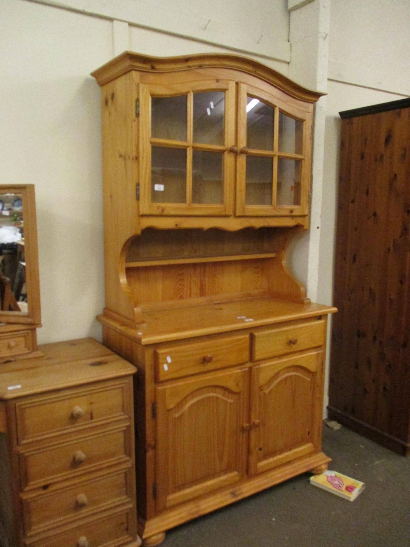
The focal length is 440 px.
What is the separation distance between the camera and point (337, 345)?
2.77m

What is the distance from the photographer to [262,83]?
6.29 ft

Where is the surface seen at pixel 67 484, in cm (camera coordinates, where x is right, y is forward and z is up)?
(-48, 150, -73)

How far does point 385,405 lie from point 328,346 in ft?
1.61

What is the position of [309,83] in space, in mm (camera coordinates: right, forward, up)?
(557, 2312, 1008)

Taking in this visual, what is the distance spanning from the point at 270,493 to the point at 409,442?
886 millimetres

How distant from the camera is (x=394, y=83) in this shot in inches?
116

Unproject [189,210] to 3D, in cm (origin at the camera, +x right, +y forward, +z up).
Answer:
(-7, 178, 26)

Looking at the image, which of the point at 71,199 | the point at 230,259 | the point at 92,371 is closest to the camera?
the point at 92,371

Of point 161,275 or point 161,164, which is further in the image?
point 161,275

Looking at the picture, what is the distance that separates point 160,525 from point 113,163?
1471 millimetres

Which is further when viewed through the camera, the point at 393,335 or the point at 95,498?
the point at 393,335

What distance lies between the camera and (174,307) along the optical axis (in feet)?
6.94

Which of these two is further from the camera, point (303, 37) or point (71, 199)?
point (303, 37)

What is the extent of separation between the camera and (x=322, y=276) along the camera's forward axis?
2.72m

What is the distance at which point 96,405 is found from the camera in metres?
1.55

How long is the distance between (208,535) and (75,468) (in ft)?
2.21

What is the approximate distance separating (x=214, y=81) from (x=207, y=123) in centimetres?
16

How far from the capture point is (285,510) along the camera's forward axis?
1964 millimetres

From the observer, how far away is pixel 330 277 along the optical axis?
276 centimetres

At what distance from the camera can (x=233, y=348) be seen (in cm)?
186

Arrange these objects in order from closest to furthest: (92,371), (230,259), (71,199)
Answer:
(92,371) < (71,199) < (230,259)

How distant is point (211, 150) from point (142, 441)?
3.96 feet
